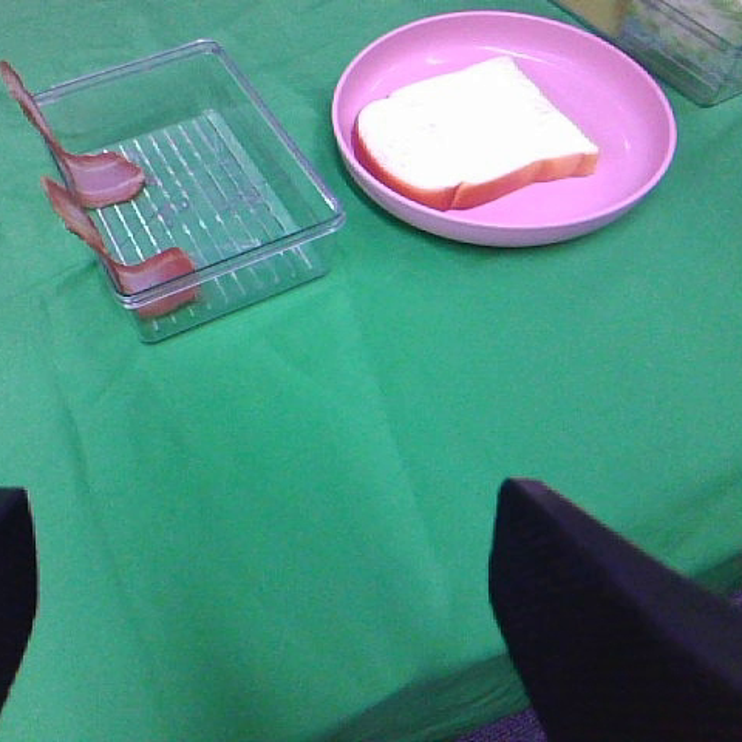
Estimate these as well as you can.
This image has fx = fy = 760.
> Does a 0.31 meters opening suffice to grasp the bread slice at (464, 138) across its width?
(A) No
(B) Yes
(B) Yes
